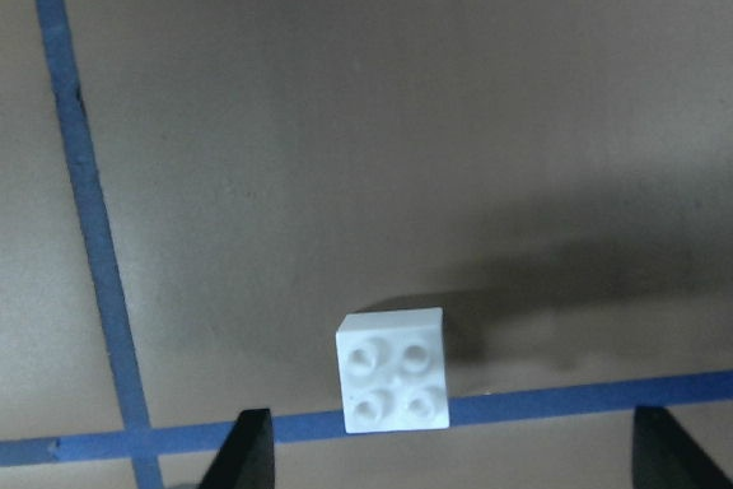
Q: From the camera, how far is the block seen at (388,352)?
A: Estimated at 16.9 cm.
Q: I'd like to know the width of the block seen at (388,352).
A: 3.0 cm
